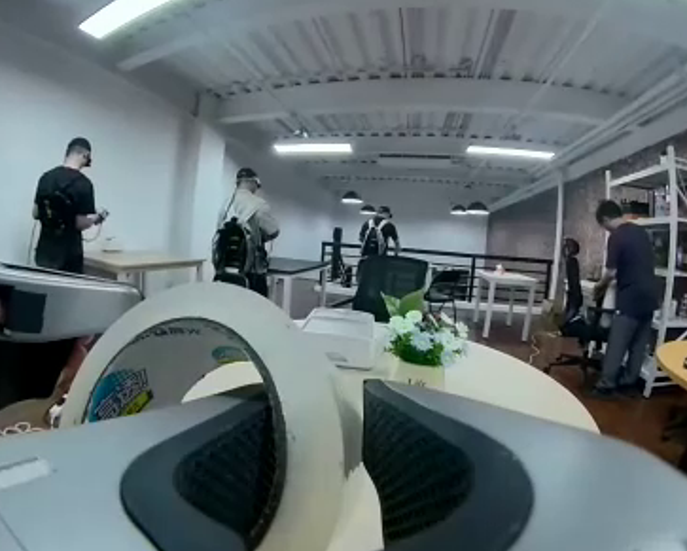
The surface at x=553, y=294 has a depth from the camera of 421 centimeters.
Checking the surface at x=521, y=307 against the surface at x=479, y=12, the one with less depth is the surface at x=479, y=12.
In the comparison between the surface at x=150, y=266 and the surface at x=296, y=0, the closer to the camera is the surface at x=296, y=0.
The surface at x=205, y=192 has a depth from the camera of 349 centimeters.
